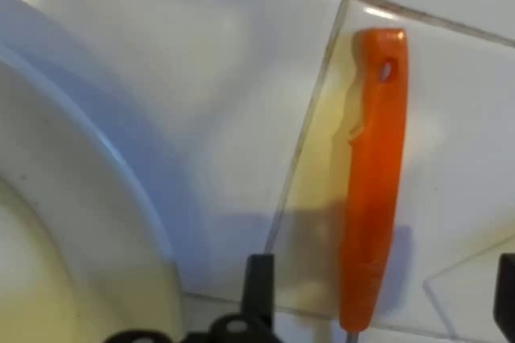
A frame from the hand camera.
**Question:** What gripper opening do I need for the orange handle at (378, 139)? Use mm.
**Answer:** 15

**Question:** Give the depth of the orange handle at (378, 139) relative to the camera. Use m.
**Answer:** 0.177

